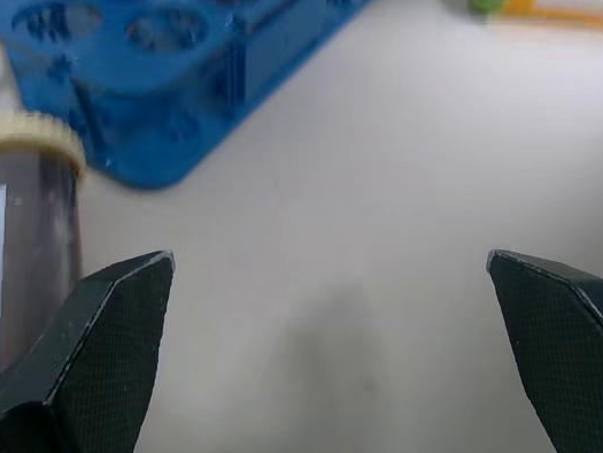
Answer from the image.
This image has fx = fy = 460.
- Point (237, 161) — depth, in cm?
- About 17.6 centimetres.
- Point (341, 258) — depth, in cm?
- About 15.0 centimetres.
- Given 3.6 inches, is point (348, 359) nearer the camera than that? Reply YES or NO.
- NO.
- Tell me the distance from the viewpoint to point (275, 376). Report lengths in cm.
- About 12.4 centimetres.
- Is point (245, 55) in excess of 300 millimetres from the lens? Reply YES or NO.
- NO.
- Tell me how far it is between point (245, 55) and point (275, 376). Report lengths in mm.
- About 116 millimetres.
